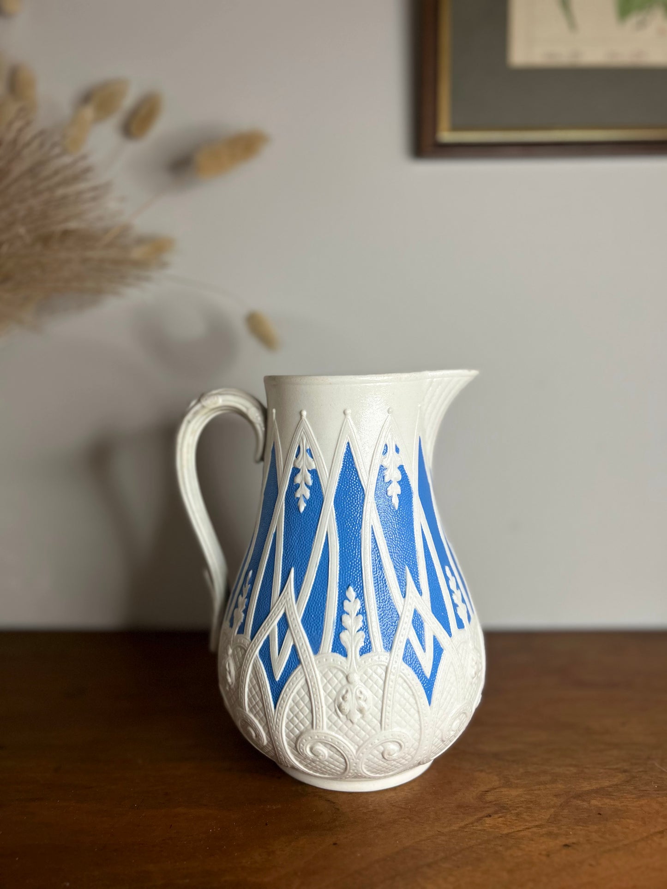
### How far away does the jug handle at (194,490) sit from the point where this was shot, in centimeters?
51.8

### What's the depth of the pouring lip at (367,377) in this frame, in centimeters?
45.3

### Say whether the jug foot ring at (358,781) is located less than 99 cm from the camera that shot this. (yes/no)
Yes.

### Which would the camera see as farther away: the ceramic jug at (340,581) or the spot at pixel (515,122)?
spot at pixel (515,122)

